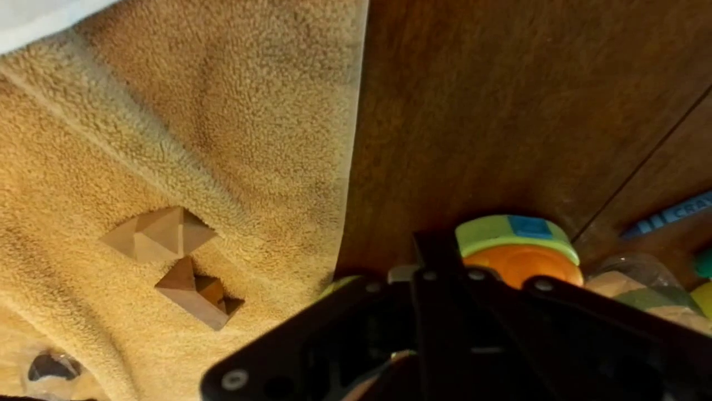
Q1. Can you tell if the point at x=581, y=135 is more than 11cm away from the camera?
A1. yes

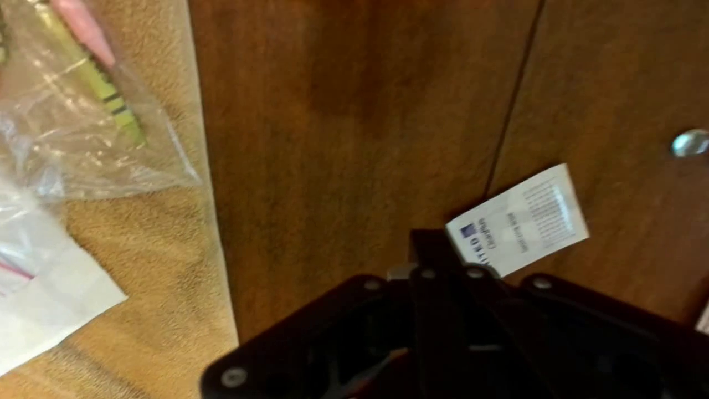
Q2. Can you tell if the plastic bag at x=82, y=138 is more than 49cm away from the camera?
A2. no

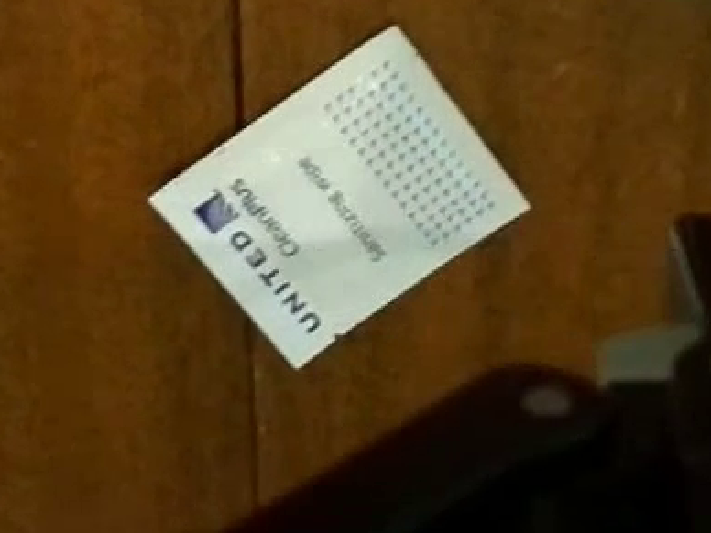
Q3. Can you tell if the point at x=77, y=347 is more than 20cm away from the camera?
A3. yes

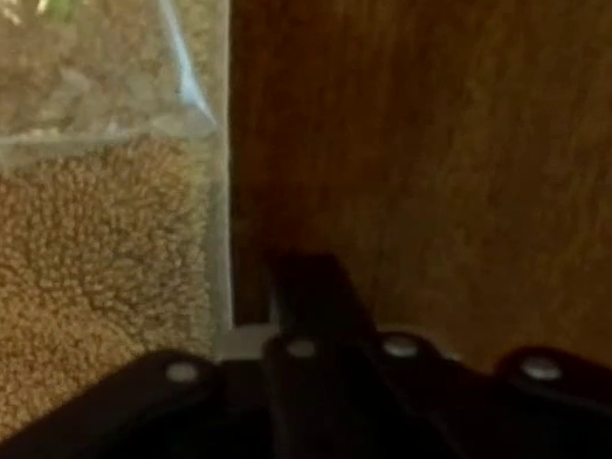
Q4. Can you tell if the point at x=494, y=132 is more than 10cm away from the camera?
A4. yes

